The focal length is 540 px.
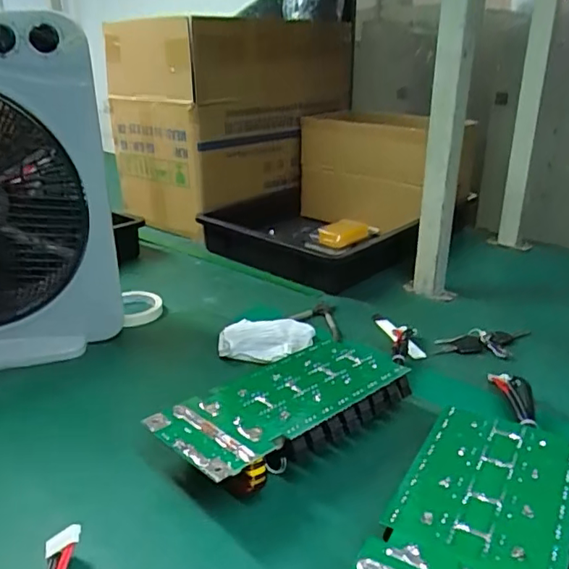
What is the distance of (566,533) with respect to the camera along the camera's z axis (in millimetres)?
412

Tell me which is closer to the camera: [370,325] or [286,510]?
[286,510]

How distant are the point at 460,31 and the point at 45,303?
0.689m

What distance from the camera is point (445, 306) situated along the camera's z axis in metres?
0.927

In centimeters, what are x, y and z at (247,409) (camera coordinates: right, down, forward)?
(-3.7, 12.5, 54.4)

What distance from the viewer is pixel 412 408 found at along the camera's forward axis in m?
0.638

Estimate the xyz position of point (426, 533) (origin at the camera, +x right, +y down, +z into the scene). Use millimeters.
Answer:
(107, 187, 409)

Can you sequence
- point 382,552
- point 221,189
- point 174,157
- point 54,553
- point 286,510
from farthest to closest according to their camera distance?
1. point 221,189
2. point 174,157
3. point 286,510
4. point 54,553
5. point 382,552

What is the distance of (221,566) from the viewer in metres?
0.447

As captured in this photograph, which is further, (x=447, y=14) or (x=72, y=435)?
(x=447, y=14)

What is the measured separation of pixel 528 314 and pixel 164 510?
0.635 metres

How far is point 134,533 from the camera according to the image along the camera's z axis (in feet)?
1.552

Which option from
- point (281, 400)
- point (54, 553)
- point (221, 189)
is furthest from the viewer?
point (221, 189)

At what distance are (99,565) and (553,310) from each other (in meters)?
0.750

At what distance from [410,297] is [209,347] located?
0.379 meters

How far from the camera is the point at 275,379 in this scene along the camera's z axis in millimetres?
594

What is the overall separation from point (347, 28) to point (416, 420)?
3.487ft

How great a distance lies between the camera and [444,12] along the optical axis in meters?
0.773

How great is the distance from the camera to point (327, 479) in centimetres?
54.3

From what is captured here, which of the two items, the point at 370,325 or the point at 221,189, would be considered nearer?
the point at 370,325

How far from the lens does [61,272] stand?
73.6 centimetres

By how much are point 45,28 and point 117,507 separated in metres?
0.488

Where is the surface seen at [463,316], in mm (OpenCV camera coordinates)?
(299, 54, 908)
